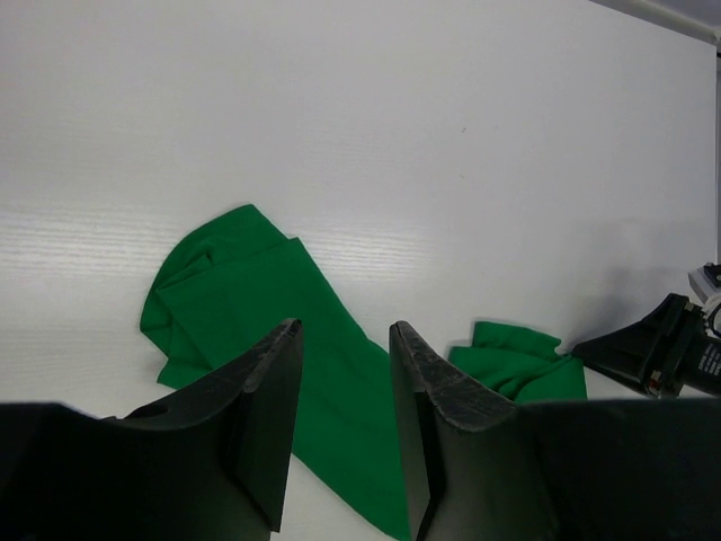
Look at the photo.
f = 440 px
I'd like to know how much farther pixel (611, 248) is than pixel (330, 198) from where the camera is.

14.4 cm

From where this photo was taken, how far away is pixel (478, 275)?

47.7 cm

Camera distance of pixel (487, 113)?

48.6 cm

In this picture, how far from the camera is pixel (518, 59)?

50.5 cm

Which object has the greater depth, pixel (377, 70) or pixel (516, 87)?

Pixel (516, 87)

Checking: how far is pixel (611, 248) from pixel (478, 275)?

21.1 cm

